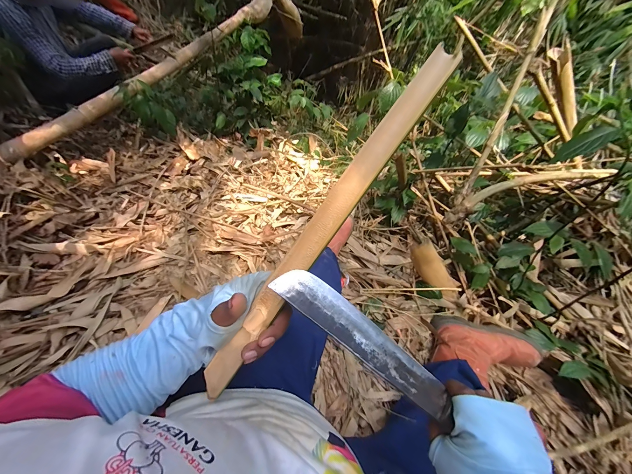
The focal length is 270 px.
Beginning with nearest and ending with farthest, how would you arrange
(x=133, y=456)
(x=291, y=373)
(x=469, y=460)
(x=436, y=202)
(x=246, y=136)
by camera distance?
(x=133, y=456)
(x=469, y=460)
(x=291, y=373)
(x=436, y=202)
(x=246, y=136)

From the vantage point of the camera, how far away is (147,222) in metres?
1.085

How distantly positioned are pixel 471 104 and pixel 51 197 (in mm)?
1510

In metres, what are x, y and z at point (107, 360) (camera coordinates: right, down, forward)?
(-0.239, 0.142, 0.312)

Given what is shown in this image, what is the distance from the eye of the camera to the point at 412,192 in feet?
3.354

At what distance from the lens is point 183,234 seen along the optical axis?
42.11 inches

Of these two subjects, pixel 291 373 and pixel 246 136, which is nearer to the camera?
pixel 291 373

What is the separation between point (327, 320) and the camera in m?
0.267

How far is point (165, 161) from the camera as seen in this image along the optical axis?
1.496 metres

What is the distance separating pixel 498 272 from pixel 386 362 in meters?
0.848

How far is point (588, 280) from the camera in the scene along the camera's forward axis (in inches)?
35.46

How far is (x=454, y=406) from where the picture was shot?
26.8 centimetres

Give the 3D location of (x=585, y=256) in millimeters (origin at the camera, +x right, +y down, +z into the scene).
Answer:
(862, 62, 883)

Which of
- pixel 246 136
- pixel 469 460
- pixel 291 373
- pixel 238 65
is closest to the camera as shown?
pixel 469 460

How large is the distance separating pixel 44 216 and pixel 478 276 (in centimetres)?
153.1

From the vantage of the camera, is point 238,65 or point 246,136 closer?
point 238,65

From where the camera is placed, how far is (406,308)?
2.921 ft

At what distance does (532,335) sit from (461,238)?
351 mm

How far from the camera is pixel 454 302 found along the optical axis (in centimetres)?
87.4

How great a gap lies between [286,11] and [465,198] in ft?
8.289

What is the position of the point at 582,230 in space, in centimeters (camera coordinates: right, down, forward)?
(84.2, -1.8, 87.2)

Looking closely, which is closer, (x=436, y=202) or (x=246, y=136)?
(x=436, y=202)

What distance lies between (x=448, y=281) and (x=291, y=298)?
76.8 cm
